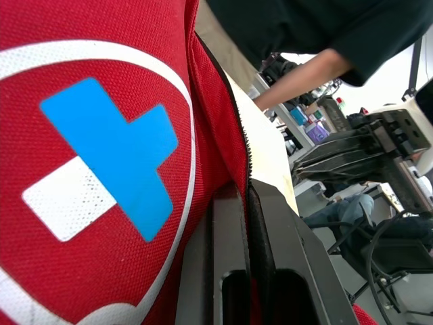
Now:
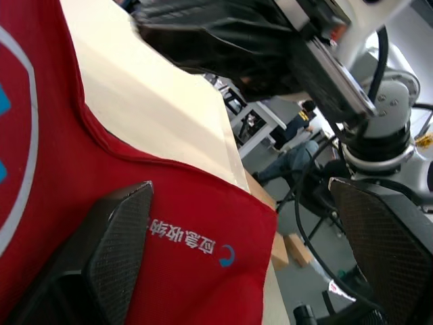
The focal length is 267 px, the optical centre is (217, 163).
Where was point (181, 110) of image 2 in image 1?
hidden
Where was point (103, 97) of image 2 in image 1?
hidden
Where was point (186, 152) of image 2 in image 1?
hidden
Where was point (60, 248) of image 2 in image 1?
on the gripper
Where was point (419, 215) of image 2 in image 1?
on the gripper
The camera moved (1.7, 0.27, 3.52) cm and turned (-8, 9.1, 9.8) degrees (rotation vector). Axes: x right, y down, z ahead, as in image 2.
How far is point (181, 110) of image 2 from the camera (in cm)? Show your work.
Same point in image 1: hidden, so can't triangulate
Depth ≈ 32.8 cm
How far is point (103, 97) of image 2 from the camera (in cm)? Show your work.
Same point in image 1: hidden, so can't triangulate
Depth ≈ 21.9 cm
